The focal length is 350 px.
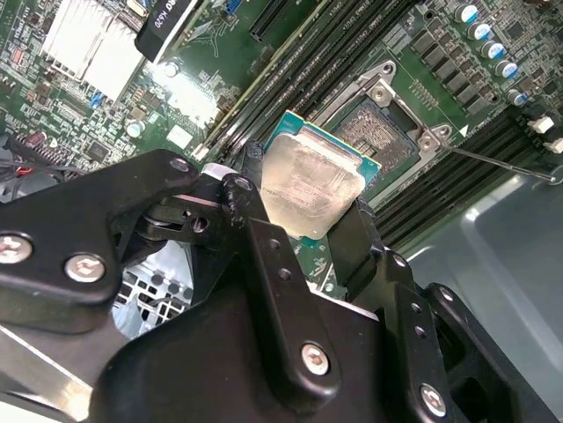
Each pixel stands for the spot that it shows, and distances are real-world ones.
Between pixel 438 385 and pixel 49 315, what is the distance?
0.074m

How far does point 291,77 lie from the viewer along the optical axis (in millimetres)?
199

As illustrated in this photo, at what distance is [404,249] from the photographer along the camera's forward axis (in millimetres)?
271

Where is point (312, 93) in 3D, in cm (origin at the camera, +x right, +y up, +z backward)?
(1.9, 6.8, -20.6)

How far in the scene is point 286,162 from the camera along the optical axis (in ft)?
0.452

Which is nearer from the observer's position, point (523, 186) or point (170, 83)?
point (170, 83)

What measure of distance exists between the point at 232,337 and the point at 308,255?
21.6cm

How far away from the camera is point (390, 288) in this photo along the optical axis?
0.326 feet

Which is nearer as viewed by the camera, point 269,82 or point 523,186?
point 269,82

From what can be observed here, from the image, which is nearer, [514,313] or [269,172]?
[269,172]

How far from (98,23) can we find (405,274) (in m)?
0.192

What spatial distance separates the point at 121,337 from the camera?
6.2 centimetres

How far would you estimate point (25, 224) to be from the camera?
6.2cm

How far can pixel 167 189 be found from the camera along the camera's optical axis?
0.094 metres

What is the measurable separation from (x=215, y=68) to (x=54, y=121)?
110 millimetres

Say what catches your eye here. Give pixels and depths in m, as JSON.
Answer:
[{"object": "thin metal rod", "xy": [492, 161], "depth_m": 0.225}, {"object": "cpu", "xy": [310, 183], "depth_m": 0.143}]

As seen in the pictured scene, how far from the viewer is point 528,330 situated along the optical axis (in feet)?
0.585

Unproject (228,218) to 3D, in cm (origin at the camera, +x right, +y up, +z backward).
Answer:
(-1.5, -0.3, -10.1)
